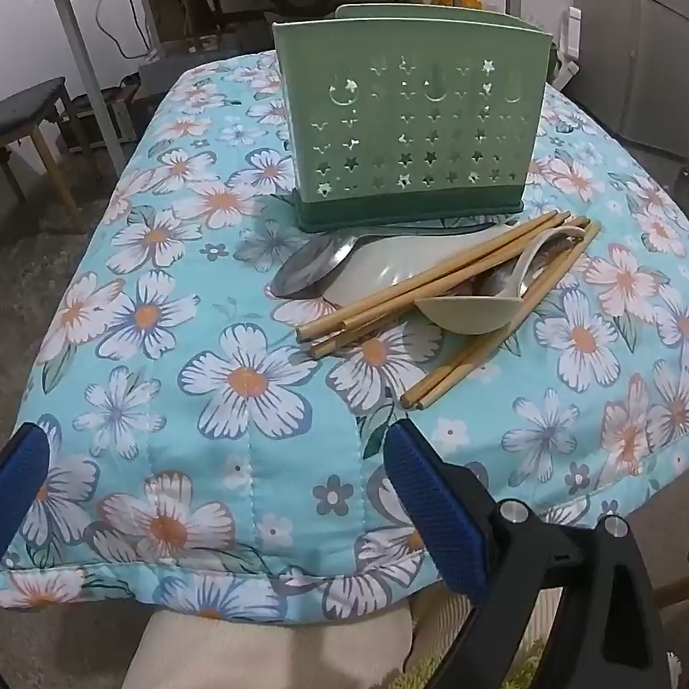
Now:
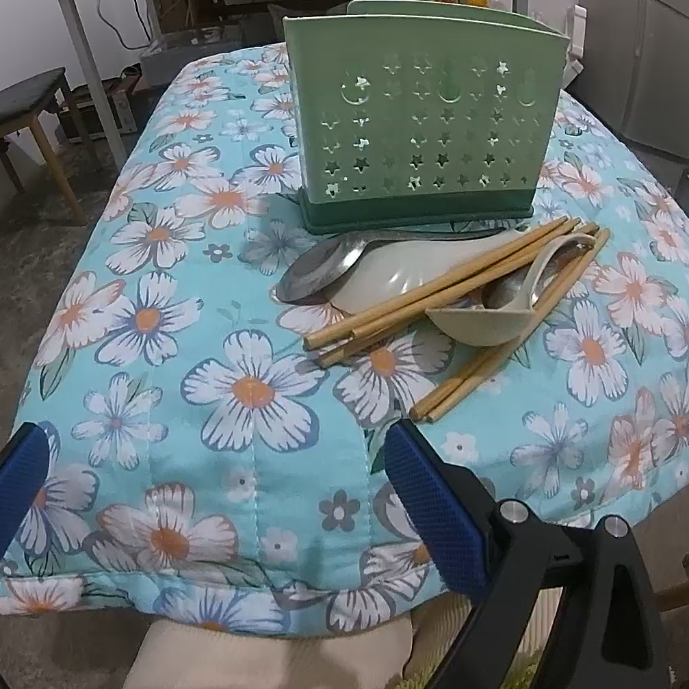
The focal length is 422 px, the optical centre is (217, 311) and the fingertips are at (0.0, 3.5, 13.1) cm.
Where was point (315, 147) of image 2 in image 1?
[306, 148]
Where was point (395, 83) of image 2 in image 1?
[382, 84]
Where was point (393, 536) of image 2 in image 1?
[387, 520]
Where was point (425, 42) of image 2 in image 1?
[410, 43]
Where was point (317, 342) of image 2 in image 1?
[309, 333]
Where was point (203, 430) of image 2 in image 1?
[200, 420]
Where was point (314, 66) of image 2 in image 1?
[303, 69]
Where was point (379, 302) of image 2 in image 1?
[369, 294]
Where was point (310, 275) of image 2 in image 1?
[303, 270]
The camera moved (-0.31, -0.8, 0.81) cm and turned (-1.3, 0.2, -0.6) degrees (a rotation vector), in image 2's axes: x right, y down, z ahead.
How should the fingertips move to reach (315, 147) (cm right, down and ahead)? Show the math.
Same point in image 1: (306, 148)
Lens distortion: too large to triangulate
Estimated depth ≈ 22.7 cm
Right of the camera ≈ 5.7 cm
Down from the camera ≈ -9.5 cm
Offset = (right, down, depth) - fingertips = (5.7, -9.5, 22.7) - (0.0, 3.5, 13.1) = (5.7, -13.0, 9.6) cm
Between the fingers? no
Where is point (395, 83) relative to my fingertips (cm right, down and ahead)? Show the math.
Same point in image 1: (382, 84)
Lens distortion: too large to triangulate
Estimated depth ≈ 19.1 cm
Right of the camera ≈ 9.7 cm
Down from the camera ≈ -12.4 cm
Offset = (right, down, depth) - fingertips = (9.7, -12.4, 19.1) - (0.0, 3.5, 13.1) = (9.7, -15.9, 6.0) cm
Between the fingers? no
